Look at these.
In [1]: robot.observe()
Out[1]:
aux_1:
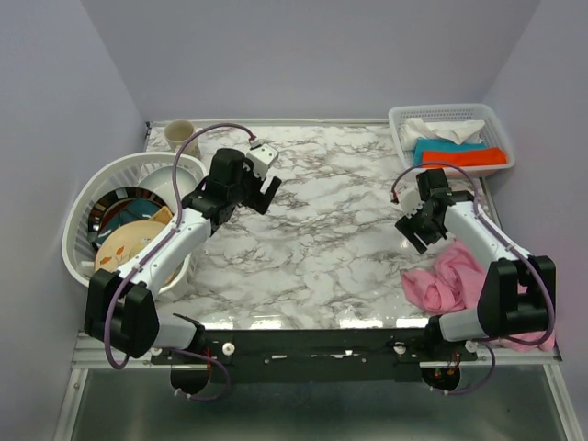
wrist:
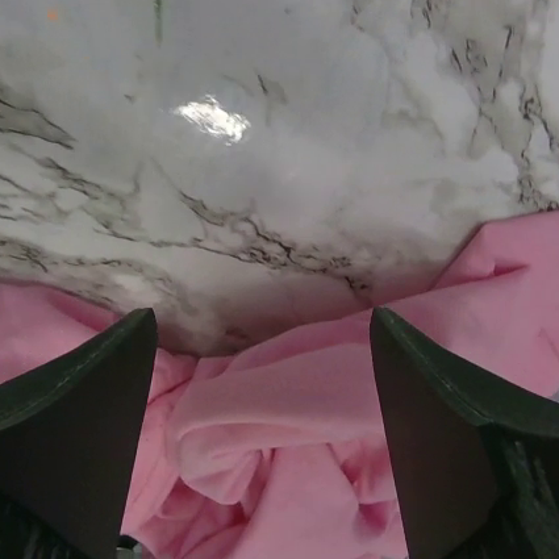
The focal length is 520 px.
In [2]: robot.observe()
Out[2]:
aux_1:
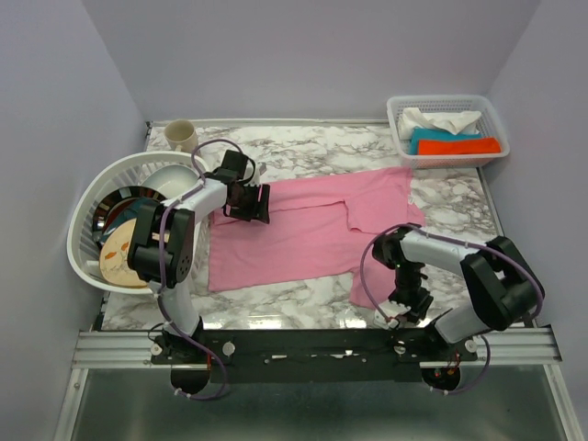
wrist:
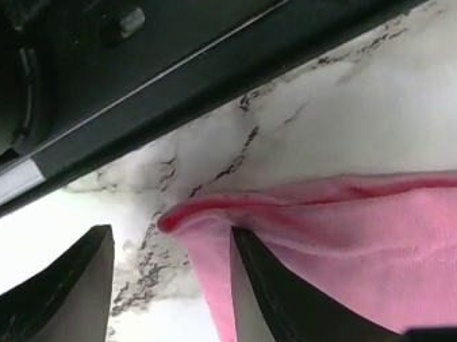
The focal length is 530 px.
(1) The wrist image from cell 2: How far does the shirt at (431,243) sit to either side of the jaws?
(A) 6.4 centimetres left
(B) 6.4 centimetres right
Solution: B
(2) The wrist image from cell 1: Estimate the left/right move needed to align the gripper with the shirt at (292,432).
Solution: 1.0 centimetres right
